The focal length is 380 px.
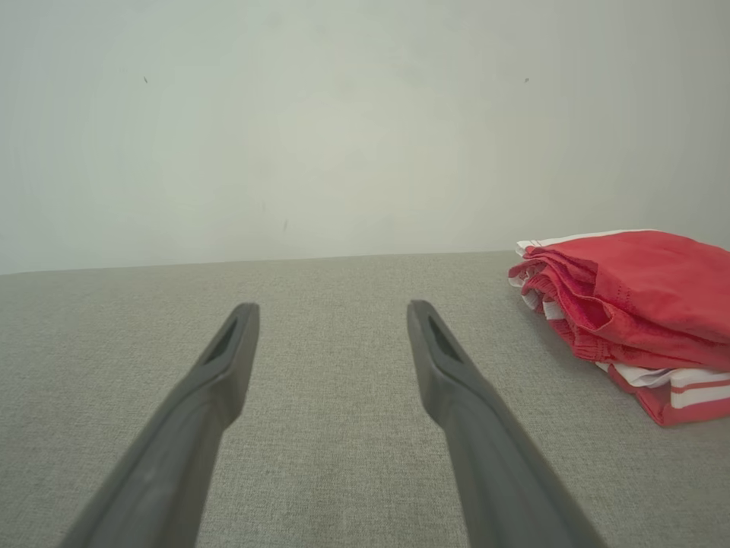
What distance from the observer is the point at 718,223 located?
546 millimetres

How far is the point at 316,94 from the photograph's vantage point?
527 mm

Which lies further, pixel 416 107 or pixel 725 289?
pixel 416 107

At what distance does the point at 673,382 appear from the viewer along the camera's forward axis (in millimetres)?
225

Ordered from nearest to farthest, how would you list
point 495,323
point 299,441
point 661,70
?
point 299,441 < point 495,323 < point 661,70

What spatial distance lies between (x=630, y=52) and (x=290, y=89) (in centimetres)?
44.1

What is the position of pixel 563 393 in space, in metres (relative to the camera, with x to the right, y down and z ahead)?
(0.128, 0.078, 0.247)

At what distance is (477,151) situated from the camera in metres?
0.544

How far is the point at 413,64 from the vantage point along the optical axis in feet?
1.633

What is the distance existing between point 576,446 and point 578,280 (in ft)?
0.352

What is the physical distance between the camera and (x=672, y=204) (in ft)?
1.793

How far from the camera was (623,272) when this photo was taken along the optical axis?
0.250 m

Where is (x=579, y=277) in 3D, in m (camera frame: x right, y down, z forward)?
(0.145, 0.002, 0.260)

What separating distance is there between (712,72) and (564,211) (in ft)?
0.766

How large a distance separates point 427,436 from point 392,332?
0.092 metres

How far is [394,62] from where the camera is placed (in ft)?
1.636

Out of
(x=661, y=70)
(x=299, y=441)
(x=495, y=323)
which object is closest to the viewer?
(x=299, y=441)

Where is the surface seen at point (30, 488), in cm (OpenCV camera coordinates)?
(-17.3, 11.1, 17.6)

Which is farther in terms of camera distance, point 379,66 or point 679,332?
point 379,66

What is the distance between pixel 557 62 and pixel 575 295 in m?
0.378

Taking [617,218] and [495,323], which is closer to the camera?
[495,323]

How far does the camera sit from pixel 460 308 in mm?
330

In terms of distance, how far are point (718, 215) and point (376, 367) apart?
58.9cm
